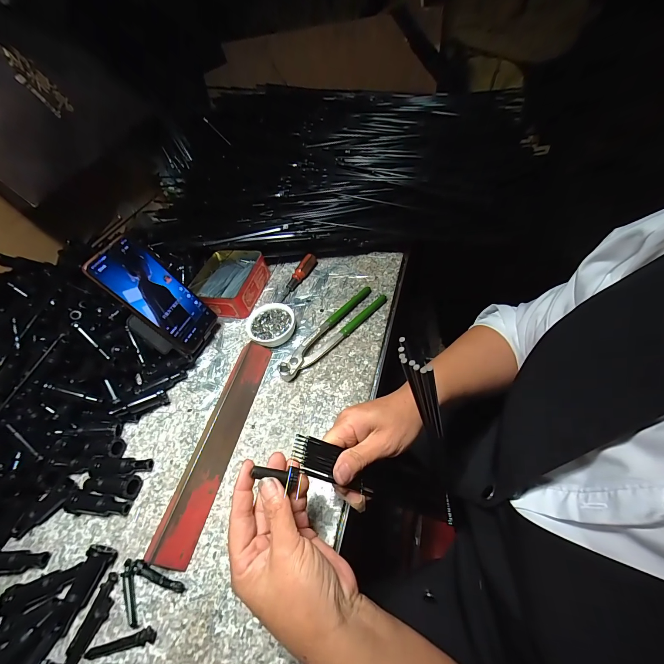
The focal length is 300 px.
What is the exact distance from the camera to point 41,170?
1.493 feet

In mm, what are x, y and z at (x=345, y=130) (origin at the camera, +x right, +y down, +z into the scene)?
(24, -352, 532)

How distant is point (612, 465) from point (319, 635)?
0.211m

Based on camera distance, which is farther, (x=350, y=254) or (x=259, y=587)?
(x=350, y=254)

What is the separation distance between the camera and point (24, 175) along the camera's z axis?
17.27 inches

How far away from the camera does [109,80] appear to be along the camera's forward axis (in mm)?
546

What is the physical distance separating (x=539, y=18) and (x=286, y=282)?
32.22 inches

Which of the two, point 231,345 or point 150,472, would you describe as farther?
point 231,345

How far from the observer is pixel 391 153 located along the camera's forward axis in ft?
1.649

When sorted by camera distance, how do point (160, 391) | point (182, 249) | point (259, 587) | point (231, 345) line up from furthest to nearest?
point (182, 249) > point (231, 345) > point (160, 391) > point (259, 587)

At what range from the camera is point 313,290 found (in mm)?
527

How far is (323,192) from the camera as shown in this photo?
522mm

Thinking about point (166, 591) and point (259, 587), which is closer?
point (259, 587)

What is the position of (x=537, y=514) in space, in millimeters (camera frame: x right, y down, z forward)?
(157, 139, 233)

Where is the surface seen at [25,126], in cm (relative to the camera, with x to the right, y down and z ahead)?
(-43.8, -29.3, 43.5)

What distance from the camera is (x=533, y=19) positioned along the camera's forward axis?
67.2 centimetres

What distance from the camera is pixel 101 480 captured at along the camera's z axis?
1.160 feet

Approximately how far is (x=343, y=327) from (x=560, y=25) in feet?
2.569

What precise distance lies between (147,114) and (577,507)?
84.4 cm

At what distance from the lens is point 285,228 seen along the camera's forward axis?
531 mm

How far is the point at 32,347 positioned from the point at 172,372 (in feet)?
0.605

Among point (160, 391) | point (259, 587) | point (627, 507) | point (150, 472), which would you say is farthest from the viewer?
point (160, 391)

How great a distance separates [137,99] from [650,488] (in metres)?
0.850
